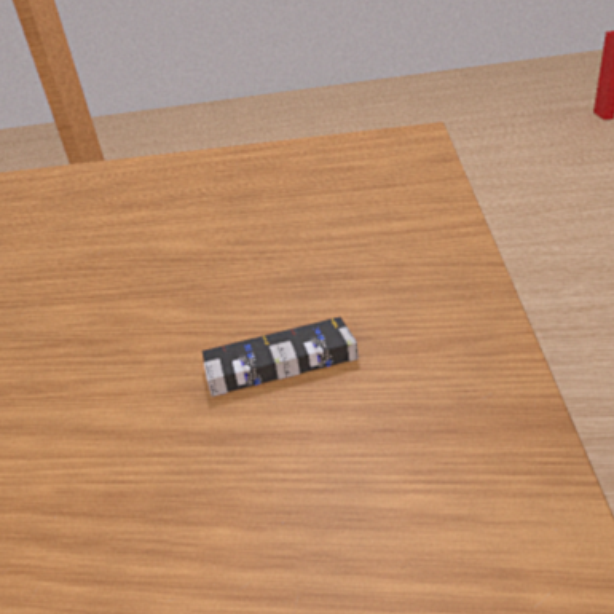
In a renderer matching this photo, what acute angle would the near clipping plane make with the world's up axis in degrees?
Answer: 32
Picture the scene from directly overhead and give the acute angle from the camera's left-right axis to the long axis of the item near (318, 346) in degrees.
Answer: 15
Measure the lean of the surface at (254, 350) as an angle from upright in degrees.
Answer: 90
